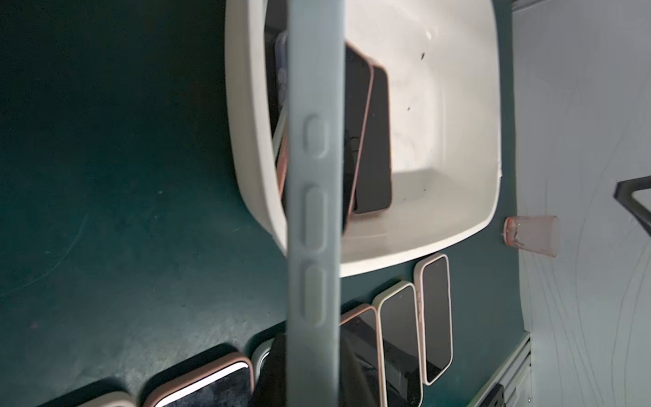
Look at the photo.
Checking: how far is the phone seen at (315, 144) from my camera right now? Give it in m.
~0.061 metres.
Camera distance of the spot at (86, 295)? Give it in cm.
~17.0 centimetres.
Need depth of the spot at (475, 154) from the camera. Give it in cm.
~40.0 centimetres.
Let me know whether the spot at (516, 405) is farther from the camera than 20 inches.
Yes.
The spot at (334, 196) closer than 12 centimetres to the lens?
Yes.
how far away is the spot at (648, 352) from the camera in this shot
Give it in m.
~0.618 metres.
